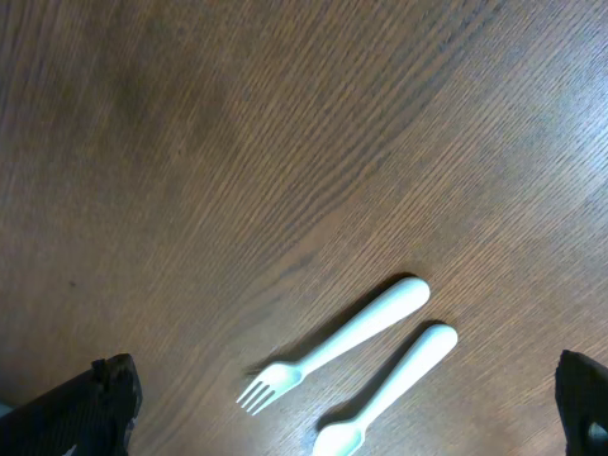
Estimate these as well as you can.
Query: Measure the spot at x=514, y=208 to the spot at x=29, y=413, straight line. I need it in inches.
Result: 8.6 in
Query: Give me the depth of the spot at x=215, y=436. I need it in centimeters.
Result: 33.6 cm
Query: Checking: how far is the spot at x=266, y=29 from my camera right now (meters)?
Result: 0.193 m
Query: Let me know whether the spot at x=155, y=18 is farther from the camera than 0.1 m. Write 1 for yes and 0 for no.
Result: 1
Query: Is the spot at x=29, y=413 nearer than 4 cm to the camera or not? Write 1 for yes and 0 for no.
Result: 0
